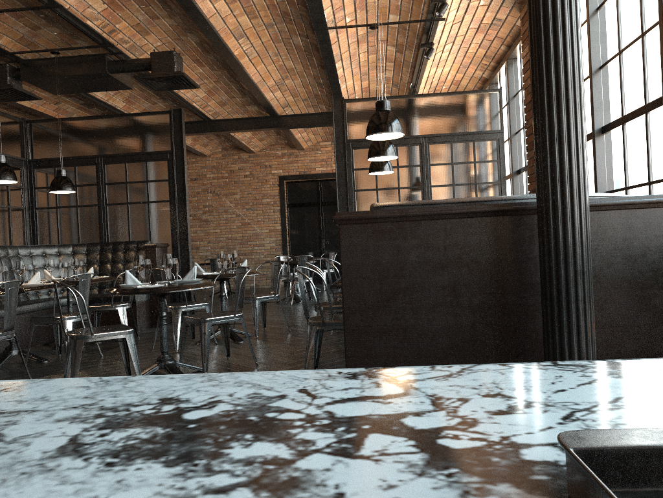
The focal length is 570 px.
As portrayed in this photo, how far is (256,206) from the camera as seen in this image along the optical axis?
14863 millimetres

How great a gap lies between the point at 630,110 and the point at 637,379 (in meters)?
4.70

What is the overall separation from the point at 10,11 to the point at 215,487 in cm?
664

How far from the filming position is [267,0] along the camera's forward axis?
20.4 feet

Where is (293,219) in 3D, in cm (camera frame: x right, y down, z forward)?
(-100, -78, 1518)

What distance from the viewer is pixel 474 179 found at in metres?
8.07

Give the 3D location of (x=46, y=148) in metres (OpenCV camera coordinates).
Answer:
(-4.21, -1.49, 8.47)

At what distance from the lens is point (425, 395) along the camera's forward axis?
1.23 feet

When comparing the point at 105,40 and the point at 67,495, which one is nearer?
the point at 67,495

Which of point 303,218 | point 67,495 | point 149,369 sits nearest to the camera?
point 67,495

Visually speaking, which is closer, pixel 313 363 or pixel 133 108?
pixel 313 363

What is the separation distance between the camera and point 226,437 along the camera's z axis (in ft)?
1.02

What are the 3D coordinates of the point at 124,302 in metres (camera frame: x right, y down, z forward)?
(-2.42, 0.62, 6.71)

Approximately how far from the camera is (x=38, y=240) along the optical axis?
8.49m

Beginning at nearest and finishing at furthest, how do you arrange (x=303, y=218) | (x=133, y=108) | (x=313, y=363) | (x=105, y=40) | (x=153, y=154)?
1. (x=313, y=363)
2. (x=105, y=40)
3. (x=153, y=154)
4. (x=133, y=108)
5. (x=303, y=218)

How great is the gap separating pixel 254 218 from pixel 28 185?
6.89 meters

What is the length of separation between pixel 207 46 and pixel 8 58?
237cm

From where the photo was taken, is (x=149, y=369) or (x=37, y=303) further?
(x=37, y=303)

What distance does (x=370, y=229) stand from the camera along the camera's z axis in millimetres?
2665

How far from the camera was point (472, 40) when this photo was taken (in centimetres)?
786

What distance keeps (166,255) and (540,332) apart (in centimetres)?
294

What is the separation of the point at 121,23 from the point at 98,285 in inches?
137

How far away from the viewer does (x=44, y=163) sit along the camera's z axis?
27.7 feet
